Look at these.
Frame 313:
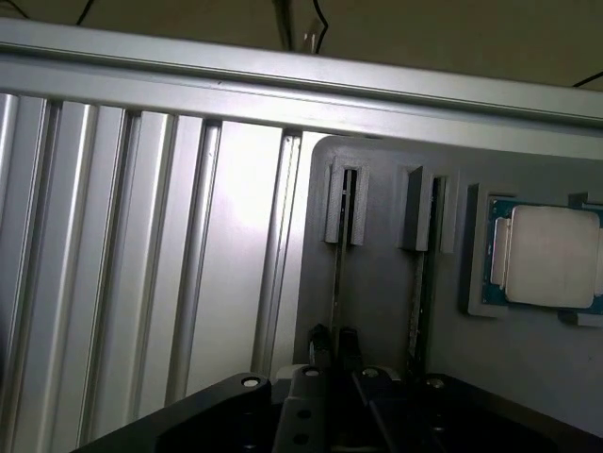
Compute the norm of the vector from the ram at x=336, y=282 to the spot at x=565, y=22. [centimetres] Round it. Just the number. 133
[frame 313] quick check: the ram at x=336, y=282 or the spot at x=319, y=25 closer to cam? ram at x=336, y=282
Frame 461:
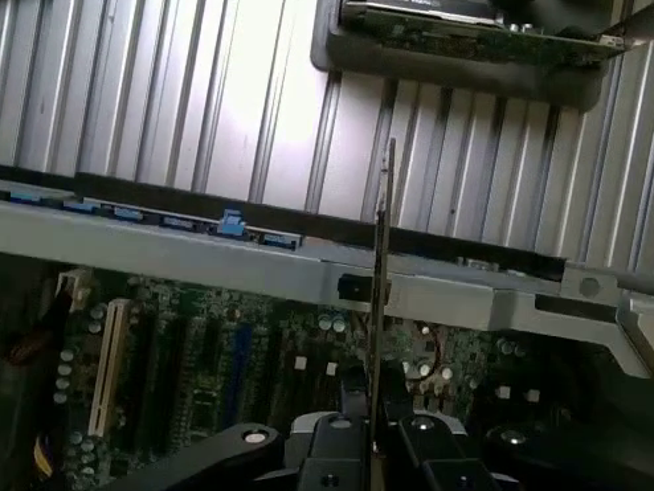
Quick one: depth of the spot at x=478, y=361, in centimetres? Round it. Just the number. 36
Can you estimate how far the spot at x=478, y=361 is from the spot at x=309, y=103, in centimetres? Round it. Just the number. 21
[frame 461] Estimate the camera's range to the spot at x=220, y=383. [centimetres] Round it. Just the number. 35
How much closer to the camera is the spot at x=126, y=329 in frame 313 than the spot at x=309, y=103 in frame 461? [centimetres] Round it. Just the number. 18
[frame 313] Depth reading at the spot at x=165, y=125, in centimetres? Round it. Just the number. 18
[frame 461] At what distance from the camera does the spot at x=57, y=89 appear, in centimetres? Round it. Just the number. 34
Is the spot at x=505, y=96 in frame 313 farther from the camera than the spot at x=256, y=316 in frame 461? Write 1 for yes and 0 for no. 0
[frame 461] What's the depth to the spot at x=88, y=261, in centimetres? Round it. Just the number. 19
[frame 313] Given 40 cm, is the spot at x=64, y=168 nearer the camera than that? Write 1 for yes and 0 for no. 1
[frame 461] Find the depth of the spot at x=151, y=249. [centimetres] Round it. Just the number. 19
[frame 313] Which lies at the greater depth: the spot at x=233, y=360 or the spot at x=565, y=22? spot at x=565, y=22
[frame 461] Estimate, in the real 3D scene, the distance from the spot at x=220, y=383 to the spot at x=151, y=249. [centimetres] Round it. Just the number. 18
